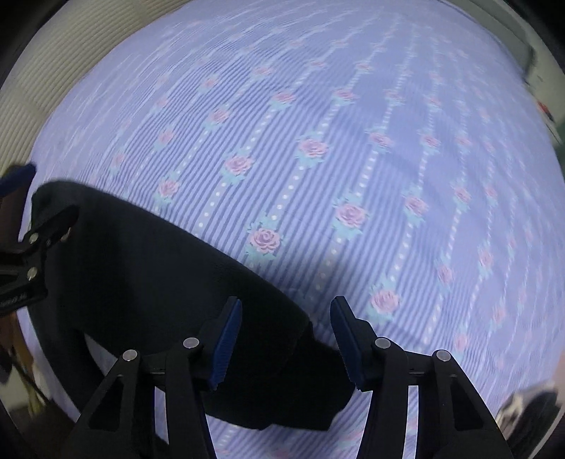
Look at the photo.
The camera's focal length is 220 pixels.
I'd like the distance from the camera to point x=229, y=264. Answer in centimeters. 14.3 cm
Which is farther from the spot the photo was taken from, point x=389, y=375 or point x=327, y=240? point x=327, y=240
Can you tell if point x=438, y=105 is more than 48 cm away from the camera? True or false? false
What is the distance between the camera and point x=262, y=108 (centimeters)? 19.4 cm
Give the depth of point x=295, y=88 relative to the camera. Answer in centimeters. 20.0 cm
